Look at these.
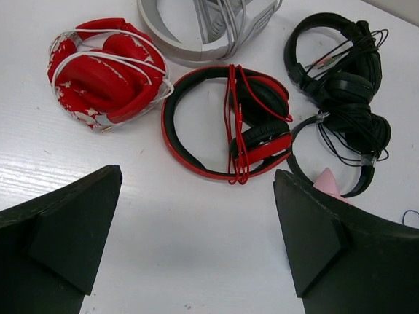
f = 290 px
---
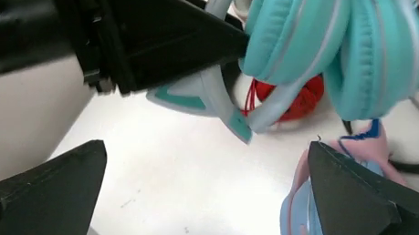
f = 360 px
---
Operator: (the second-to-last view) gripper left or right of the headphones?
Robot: right
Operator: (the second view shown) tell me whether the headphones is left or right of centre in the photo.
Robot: right
